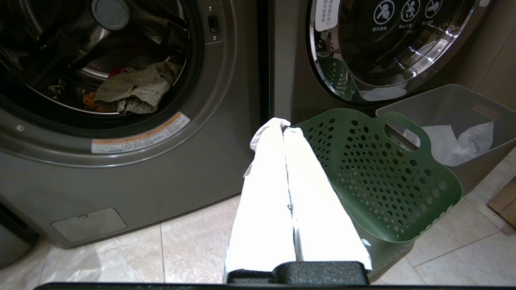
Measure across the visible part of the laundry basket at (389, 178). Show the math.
Actual size ≈ 35.1 cm
Opposite edges: (356, 111), (418, 236)
Size in pixels = √((418 − 356)² + (236 − 111)²) = 140 px
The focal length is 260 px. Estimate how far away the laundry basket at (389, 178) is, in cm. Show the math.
Distance = focal length × actual size ÷ size in pixels = 260 × 35.1 ÷ 140 = 65.2 cm
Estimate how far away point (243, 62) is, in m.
0.583
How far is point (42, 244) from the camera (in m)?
0.786
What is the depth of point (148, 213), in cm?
76.6
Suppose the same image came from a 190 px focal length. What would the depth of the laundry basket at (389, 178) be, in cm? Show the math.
Distance = focal length × actual size ÷ size in pixels = 190 × 35.1 ÷ 140 = 47.6 cm
